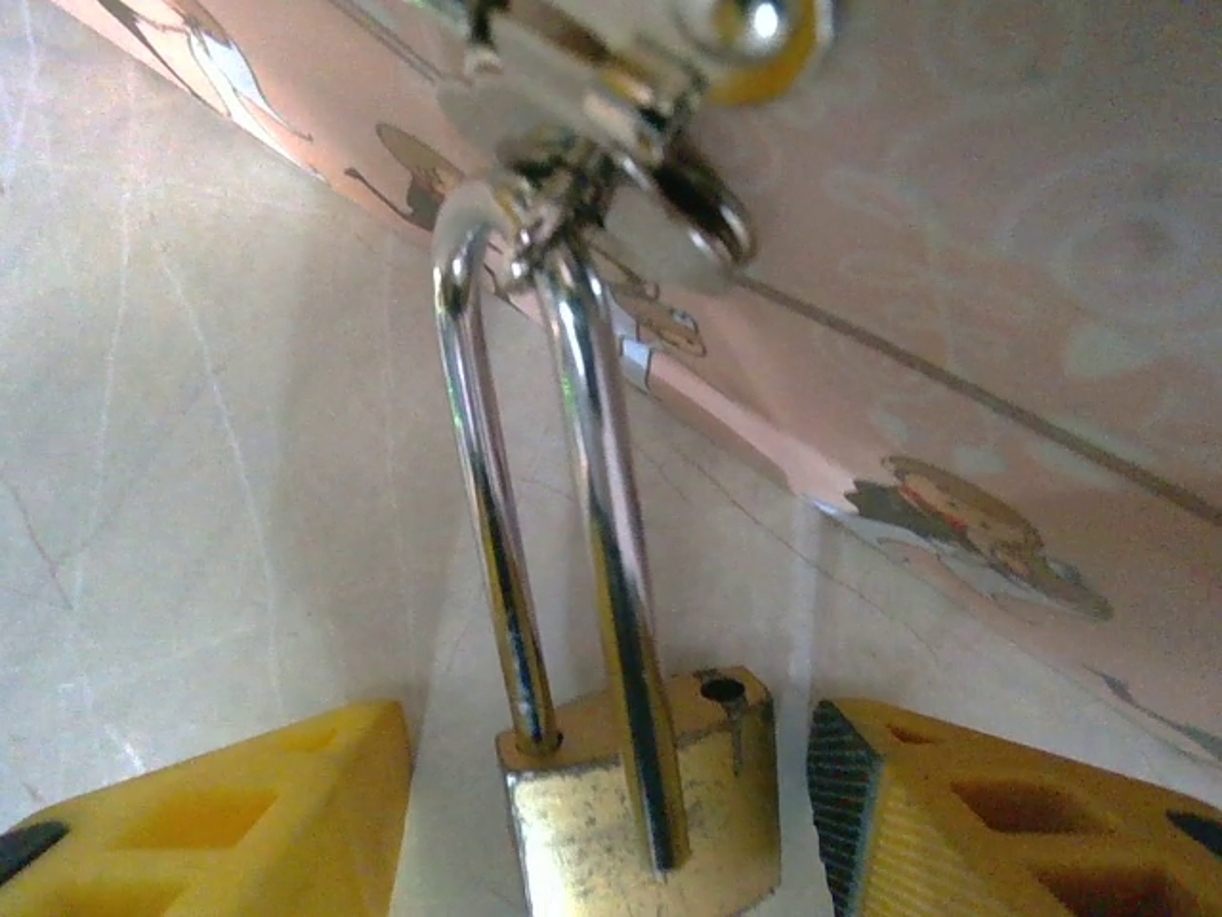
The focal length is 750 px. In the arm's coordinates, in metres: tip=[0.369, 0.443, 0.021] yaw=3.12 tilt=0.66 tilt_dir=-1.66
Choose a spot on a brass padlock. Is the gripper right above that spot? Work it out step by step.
Brass padlock: pixel (638, 784)
Going straight down, the gripper lands at: (614, 744)
Offset right in the image ≈ 0.001 m
Offset up in the image ≈ 0.001 m
Image right, in the arm's axes = (cos(yaw), sin(yaw)) = (cos(3.12), sin(3.12)) = (-1.000, 0.022)
Image up, in the arm's axes = (-sin(yaw), cos(yaw)) = (-0.022, -1.000)
Move = offset right × image right + offset up × image up = 0.001 × (-1.000, 0.022) + 0.001 × (-0.022, -1.000) = (-0.001, -0.001) m
New position = tip + move = (0.369, 0.443) + (-0.001, -0.001) = (0.368, 0.442) m
Length of the move = √((-0.001)² + (-0.001)²) = 0.001 m
Lined up (within 0.02 m)? 0.001 < 0.02, so yes
